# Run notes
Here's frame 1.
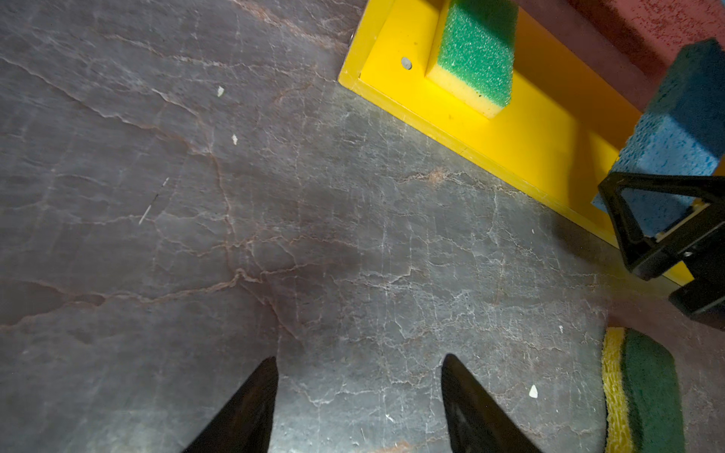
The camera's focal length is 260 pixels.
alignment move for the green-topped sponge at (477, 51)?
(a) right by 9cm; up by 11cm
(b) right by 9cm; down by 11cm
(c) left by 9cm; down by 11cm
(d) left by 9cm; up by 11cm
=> a
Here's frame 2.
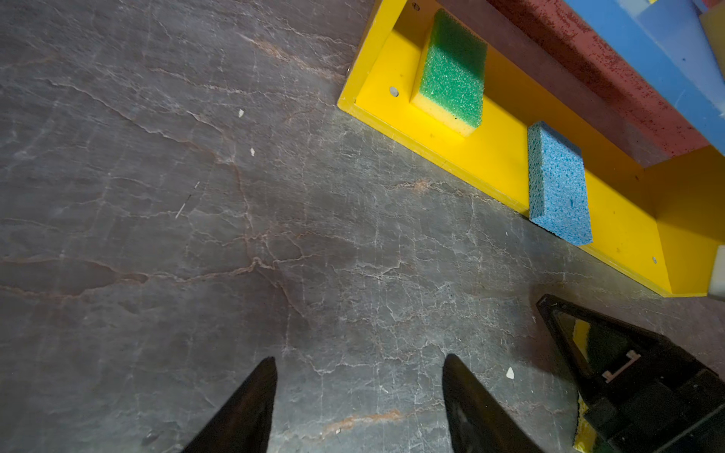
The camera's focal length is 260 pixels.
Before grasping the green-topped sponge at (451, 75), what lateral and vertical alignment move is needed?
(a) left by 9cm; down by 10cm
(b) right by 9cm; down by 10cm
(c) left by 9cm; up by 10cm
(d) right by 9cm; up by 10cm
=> d
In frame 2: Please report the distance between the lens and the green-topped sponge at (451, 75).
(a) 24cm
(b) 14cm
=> a
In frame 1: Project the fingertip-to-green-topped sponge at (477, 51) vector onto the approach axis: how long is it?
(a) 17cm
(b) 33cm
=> a
